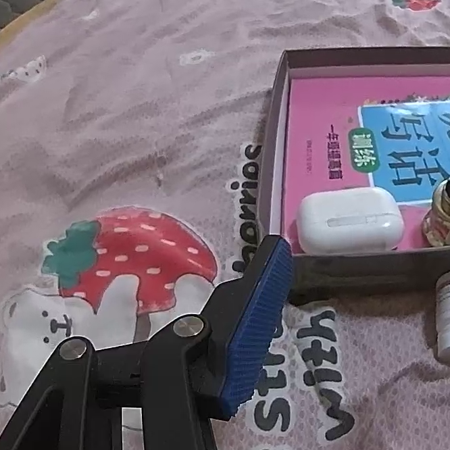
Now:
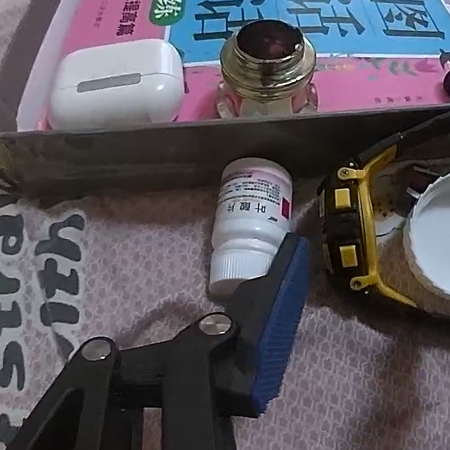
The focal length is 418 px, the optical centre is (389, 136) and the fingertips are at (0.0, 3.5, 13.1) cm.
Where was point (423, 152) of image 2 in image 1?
out of view
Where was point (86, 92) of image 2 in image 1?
[335, 227]
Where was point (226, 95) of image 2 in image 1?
[434, 228]
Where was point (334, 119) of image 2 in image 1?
out of view
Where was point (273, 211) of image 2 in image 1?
out of view
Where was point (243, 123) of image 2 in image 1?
out of view
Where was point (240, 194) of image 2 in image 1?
out of view
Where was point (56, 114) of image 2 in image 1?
[312, 242]
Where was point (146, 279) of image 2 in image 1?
[387, 352]
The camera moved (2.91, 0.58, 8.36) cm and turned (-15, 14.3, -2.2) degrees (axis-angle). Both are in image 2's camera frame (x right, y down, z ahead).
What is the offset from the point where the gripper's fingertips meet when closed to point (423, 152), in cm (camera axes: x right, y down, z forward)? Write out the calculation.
Same point in image 1: out of view, so can't triangulate
Depth by eye ≈ 17.7 cm
Right of the camera = (x - centre x) * depth / focal length = (423 - 389) * 17.7 / 418 = 1.4 cm
Down from the camera = (y - centre y) * depth / focal length = (152 - 136) * 17.7 / 418 = 0.7 cm
From the fingertips = (right, down, depth) - fingertips = (1.4, 0.7, 17.7) - (0.0, 3.5, 13.1) = (1.4, -2.8, 4.6) cm
Would the fingertips close on that exact spot? no
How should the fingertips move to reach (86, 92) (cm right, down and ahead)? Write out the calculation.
Same point in image 1: (335, 227)
Lens distortion: too large to triangulate
Depth by eye ≈ 12.4 cm
Right of the camera ≈ -11.2 cm
Down from the camera ≈ -1.6 cm
From the fingertips = (right, down, depth) - fingertips = (-11.2, -1.6, 12.4) - (0.0, 3.5, 13.1) = (-11.2, -5.1, -0.7) cm
Would the fingertips close on that exact spot? no
